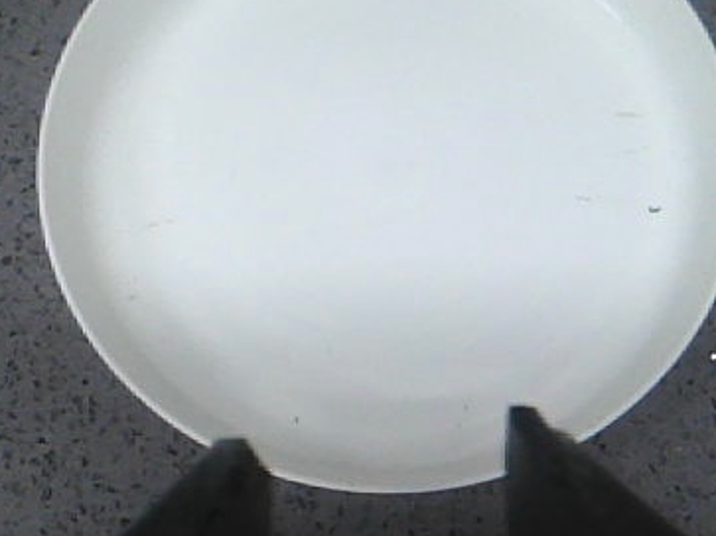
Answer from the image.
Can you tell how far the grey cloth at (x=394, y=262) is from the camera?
I don't see a grey cloth.
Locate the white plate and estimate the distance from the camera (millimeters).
(x=387, y=164), 276 mm
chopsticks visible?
no
